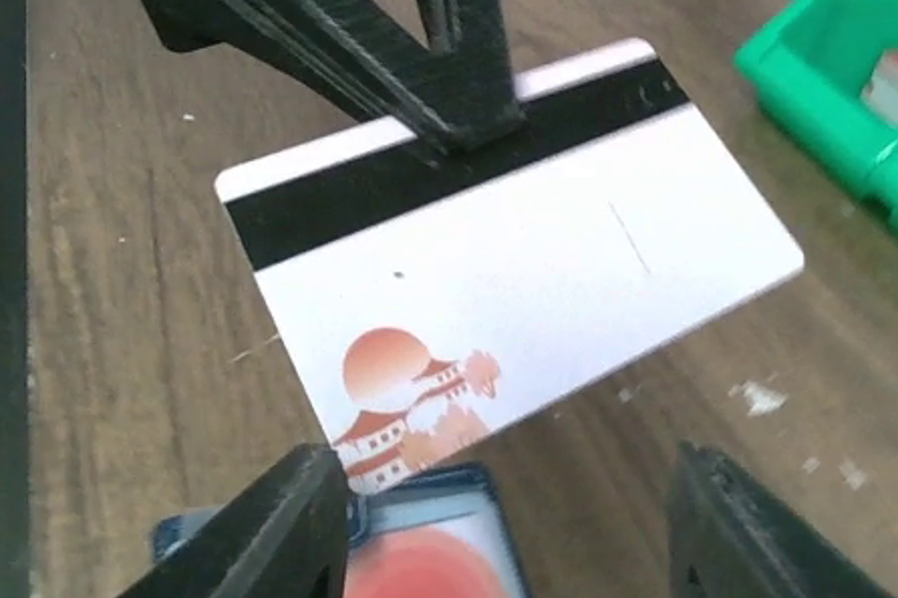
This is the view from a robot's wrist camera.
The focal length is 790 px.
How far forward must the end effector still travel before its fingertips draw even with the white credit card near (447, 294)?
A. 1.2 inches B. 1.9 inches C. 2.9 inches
A.
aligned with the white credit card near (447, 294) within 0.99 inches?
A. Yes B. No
A.
